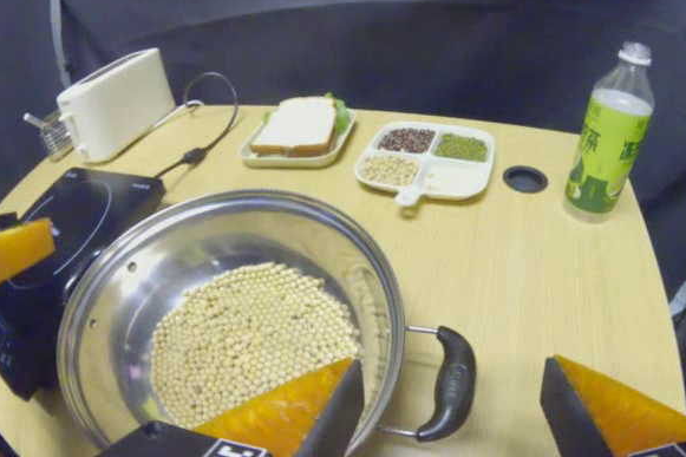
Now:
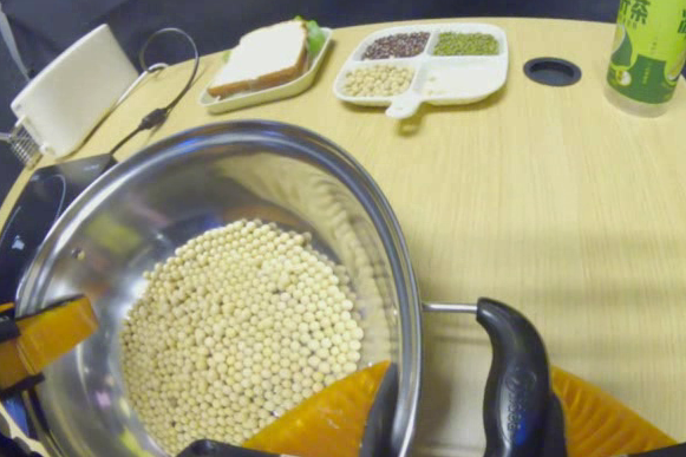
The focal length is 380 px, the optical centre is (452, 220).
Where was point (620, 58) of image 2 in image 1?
[575, 176]
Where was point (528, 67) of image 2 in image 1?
[507, 174]
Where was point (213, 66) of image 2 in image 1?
[250, 120]
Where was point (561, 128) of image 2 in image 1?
[523, 227]
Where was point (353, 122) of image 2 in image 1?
[367, 201]
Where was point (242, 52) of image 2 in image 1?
[280, 117]
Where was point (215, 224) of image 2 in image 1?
[249, 263]
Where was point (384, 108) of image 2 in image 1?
[392, 194]
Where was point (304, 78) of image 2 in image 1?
[331, 155]
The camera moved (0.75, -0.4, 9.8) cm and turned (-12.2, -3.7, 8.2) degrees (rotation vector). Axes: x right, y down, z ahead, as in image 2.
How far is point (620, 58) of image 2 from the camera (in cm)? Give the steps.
Same point in image 1: (575, 176)
Lens distortion: too large to triangulate
Depth by eye ~ 25.7 cm
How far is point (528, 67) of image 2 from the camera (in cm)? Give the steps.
Same point in image 1: (507, 174)
Lens distortion: too large to triangulate
Depth by eye ~ 34.0 cm
